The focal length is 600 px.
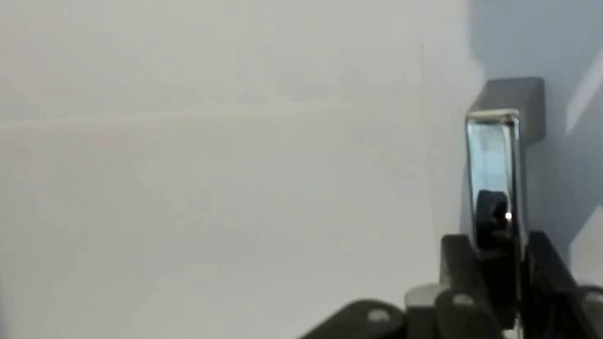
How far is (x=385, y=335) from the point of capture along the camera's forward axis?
11.1 centimetres

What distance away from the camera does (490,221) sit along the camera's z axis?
15.6 centimetres

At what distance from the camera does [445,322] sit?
0.114m

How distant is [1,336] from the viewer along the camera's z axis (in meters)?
0.368

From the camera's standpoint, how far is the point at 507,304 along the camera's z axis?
155 mm
